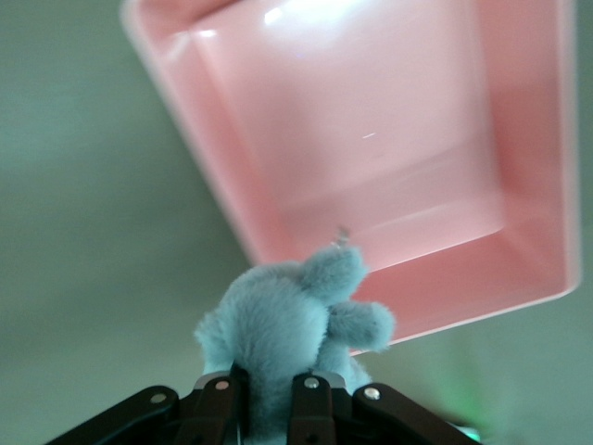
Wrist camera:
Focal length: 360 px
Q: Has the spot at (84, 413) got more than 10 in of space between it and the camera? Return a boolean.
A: true
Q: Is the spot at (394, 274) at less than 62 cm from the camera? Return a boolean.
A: true
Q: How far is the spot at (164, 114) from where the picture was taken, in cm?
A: Depth: 32.6 cm.
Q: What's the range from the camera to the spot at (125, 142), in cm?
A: It's 33.8 cm away.
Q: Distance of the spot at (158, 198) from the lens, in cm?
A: It's about 36.6 cm away.
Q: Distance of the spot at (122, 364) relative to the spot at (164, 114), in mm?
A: My estimate is 346 mm.
